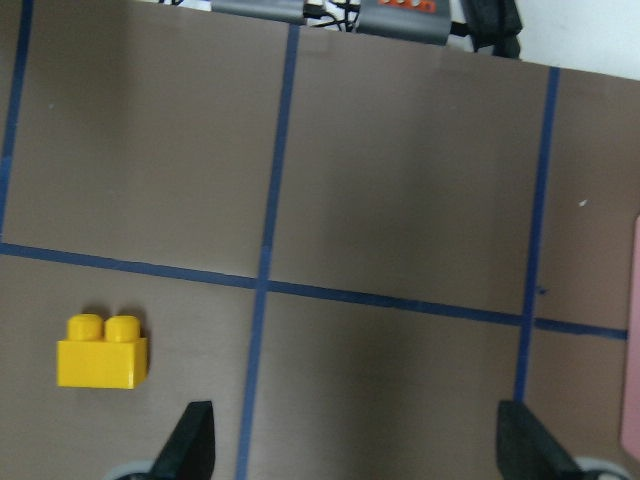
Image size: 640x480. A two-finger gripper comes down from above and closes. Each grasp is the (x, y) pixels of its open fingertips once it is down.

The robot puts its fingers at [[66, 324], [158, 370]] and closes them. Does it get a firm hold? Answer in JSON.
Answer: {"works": true}

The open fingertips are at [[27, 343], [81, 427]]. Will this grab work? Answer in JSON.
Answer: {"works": false, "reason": "misses"}

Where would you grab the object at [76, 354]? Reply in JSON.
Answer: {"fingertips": [[81, 302], [126, 393]]}

